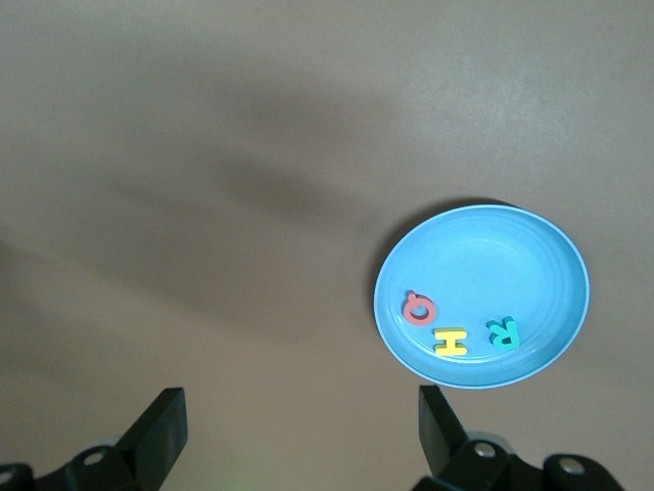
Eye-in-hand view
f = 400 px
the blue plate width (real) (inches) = 7.7
